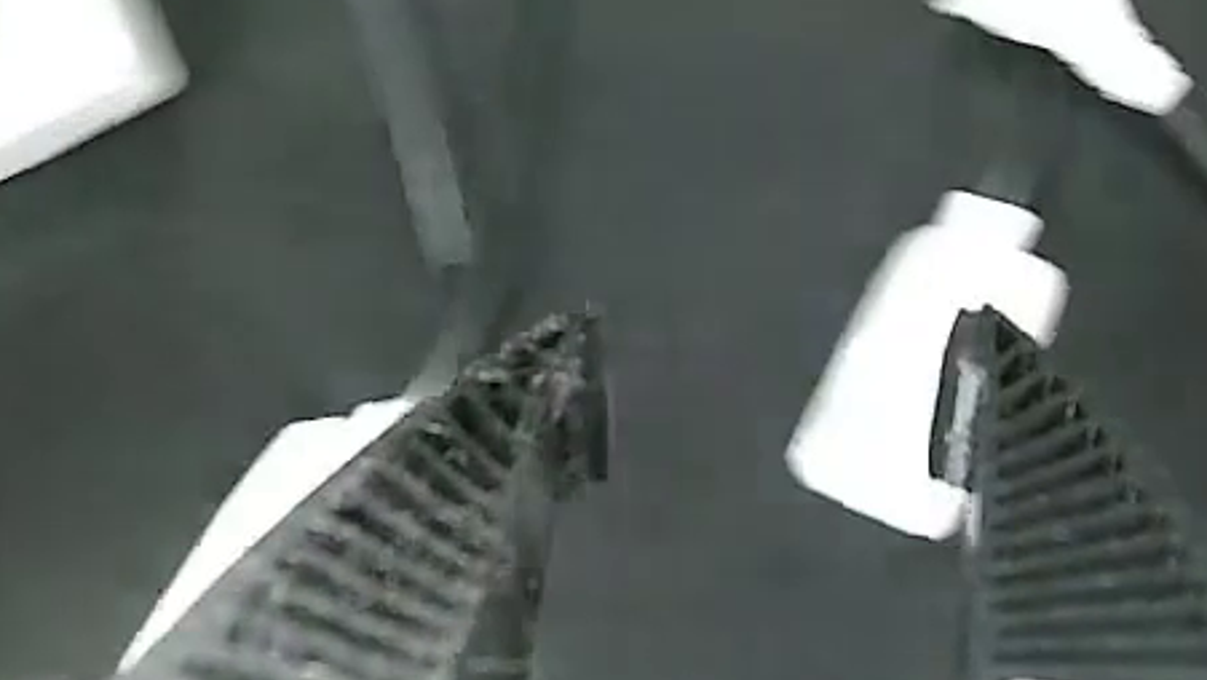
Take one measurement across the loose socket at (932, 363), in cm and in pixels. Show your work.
Physical size ≈ 6.0 cm
Edges: (858, 511), (1013, 206)
Size in the image = √((1013 - 858)² + (511 - 206)²) = 342 px
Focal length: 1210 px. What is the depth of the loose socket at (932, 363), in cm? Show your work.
Depth = focal length × physical size / size in the image = 1210 × 6.0 / 342 = 21.2 cm
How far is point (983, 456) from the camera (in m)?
0.106
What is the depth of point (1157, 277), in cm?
22.2
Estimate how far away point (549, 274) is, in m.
0.221
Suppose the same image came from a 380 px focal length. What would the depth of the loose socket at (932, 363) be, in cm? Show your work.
Depth = focal length × physical size / size in the image = 380 × 6.0 / 342 = 6.7 cm
